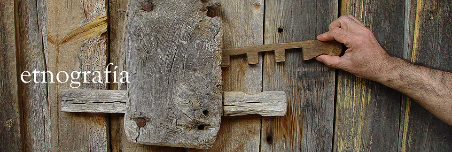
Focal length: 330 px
- Measure the toothed wooden key near (280,51) to the weathered wood plank near (122,96), straight line. Answer in centimeters. A rough figure will do.
- 30 centimetres
- Range to the toothed wooden key near (280,51), in centimeters? A rough figure will do.
- 61 centimetres
- Quick check: how far is the point at (432,98) from the point at (33,52), in centimeters? A rough figure will do.
- 76 centimetres
- Depth estimate for the weathered wood plank near (122,96), please. Answer in centimeters. A rough figure will do.
- 59 centimetres
- Tell me how far it is between the point at (107,46) and the point at (307,13). Answer in centimeters. A rough figure will do.
- 39 centimetres
